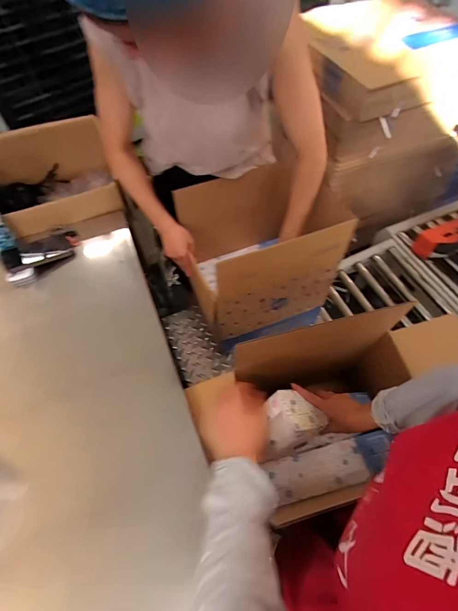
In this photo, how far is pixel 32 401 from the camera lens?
70.0 centimetres

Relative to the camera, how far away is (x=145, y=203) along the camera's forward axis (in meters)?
0.789

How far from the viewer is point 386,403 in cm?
54.0

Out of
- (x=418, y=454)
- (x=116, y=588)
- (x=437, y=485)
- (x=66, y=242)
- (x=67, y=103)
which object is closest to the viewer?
(x=437, y=485)

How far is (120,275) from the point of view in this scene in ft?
2.666

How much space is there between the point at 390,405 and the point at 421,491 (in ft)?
0.967

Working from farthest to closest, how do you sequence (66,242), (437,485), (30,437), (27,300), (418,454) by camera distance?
(66,242)
(27,300)
(30,437)
(418,454)
(437,485)

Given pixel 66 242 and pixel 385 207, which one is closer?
pixel 66 242

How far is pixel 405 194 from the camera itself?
141.0 centimetres

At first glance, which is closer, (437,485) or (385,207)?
(437,485)

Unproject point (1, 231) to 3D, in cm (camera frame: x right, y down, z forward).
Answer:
(-55.6, -18.1, 78.4)

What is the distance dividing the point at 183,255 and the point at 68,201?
355mm

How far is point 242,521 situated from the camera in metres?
0.356

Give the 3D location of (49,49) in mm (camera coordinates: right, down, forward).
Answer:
(-633, -902, 1128)

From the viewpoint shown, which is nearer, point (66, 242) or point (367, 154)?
point (66, 242)

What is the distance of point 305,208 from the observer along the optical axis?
2.566 ft

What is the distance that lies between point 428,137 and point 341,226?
0.789 metres

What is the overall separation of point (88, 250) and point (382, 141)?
103.3 cm

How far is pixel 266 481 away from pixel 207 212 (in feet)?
2.198

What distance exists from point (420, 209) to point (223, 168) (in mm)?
1245

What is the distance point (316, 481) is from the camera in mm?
679

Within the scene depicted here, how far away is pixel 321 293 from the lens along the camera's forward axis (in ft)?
3.052

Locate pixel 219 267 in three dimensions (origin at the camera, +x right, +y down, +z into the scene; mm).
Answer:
(-20, -79, 671)
